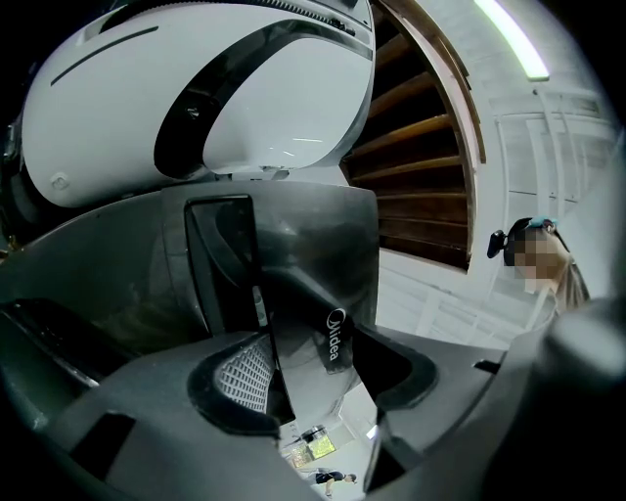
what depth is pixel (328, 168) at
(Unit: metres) 1.422 metres.
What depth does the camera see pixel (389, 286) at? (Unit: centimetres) 197.6 centimetres.
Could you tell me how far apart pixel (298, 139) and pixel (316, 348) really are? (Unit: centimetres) 34.9 centimetres.
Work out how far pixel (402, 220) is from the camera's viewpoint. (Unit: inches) 59.5 inches.
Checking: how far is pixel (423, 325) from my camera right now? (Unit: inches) 54.9 inches.
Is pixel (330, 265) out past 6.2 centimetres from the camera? Yes.
